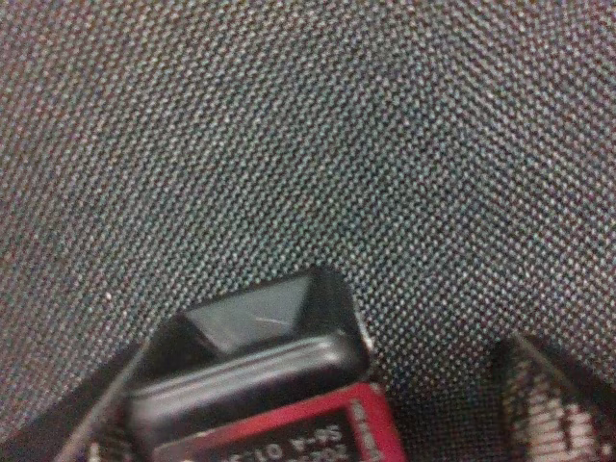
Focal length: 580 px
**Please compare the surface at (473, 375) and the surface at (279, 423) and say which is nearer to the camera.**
the surface at (279, 423)

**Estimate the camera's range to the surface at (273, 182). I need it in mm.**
123 millimeters

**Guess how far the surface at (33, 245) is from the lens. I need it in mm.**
132 millimeters

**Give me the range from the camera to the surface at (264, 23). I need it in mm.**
115 millimeters

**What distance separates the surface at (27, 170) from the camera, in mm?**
128 millimeters

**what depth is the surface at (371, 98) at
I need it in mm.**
117 millimeters

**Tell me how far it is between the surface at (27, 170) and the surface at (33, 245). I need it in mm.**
17 millimeters

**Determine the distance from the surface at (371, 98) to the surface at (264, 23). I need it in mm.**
26 millimeters

